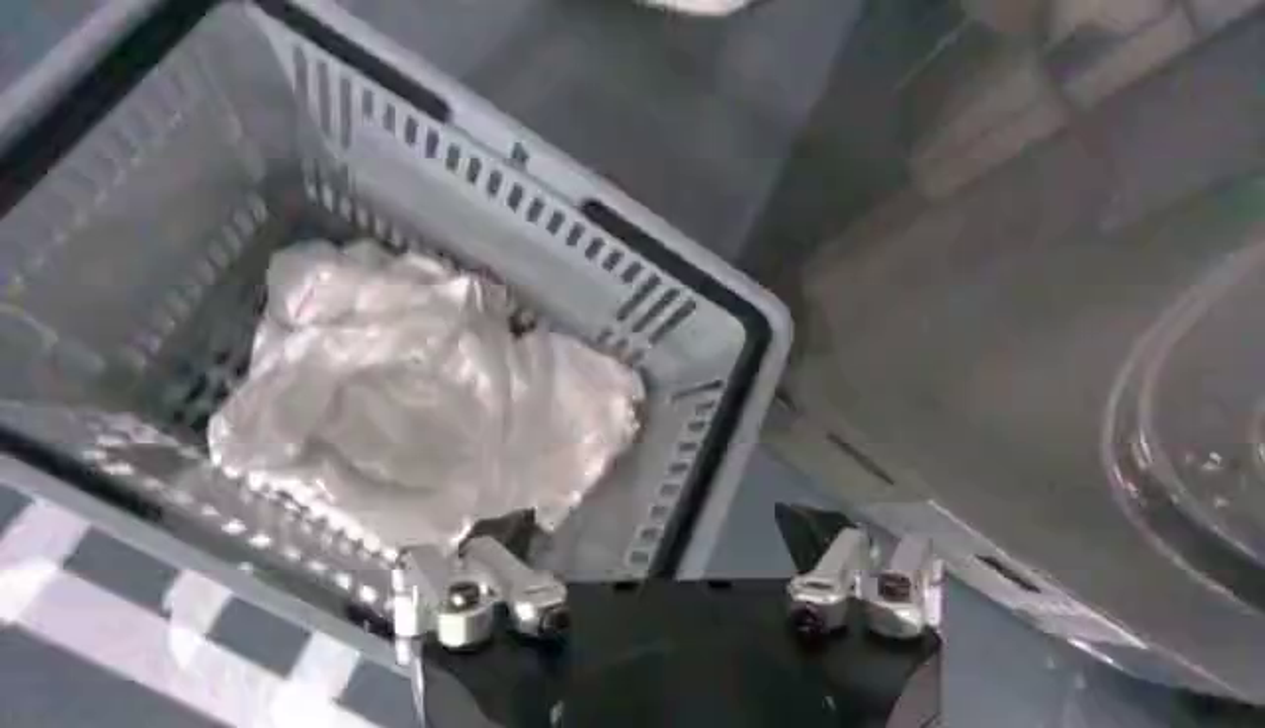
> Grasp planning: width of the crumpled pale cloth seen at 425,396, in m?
0.271 m.
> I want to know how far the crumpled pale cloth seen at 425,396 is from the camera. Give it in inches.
18.5 in.
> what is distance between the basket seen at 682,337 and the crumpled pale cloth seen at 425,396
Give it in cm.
19.0 cm.
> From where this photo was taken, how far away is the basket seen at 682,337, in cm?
46.2 cm.
